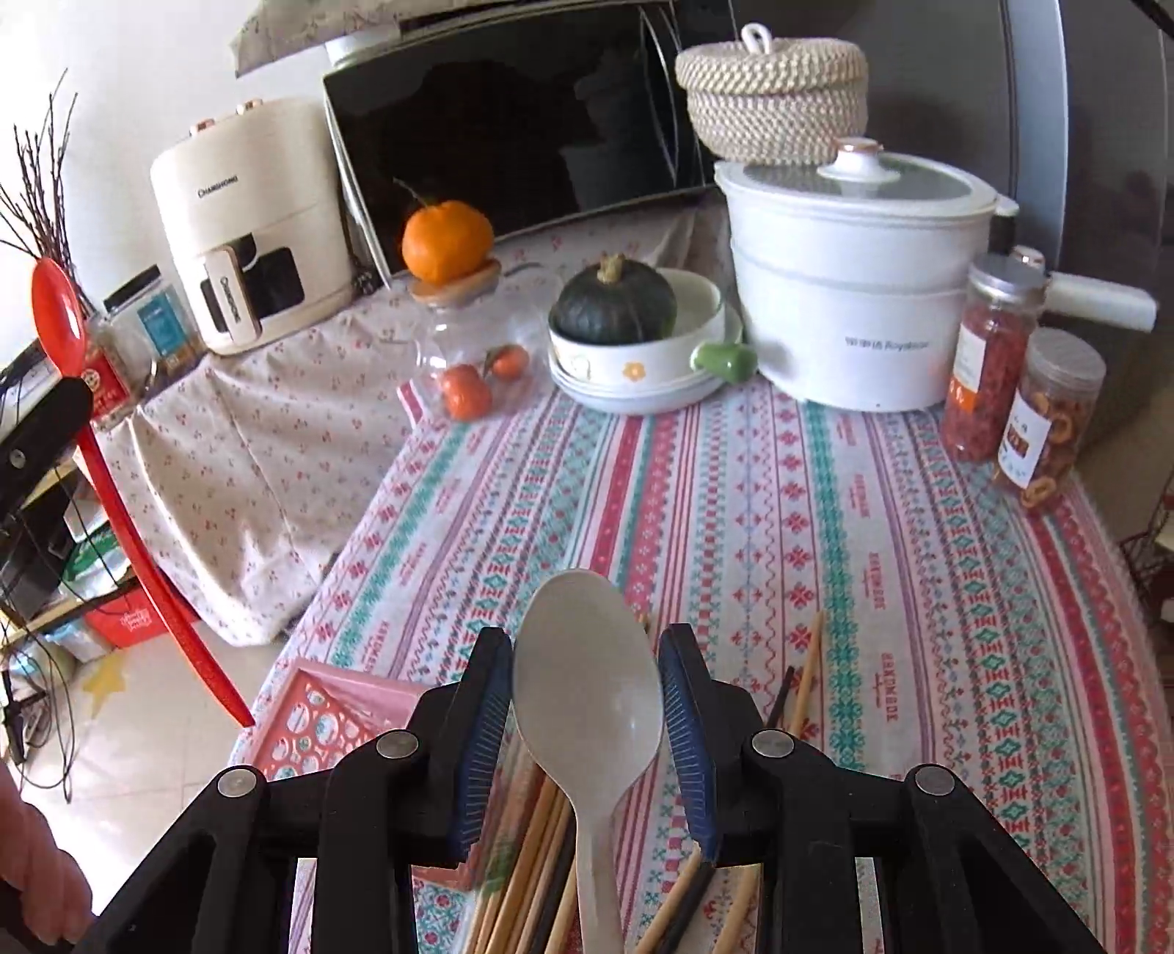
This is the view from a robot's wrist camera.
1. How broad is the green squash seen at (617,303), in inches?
Around 3.9 inches across.
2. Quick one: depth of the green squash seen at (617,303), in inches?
Estimated at 16.3 inches.
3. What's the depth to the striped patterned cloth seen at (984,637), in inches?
Somewhere near 9.8 inches.
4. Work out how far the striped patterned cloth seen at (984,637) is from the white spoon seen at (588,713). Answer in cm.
approx 27.1 centimeters
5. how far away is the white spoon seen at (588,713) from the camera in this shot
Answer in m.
Estimated at 0.110 meters.
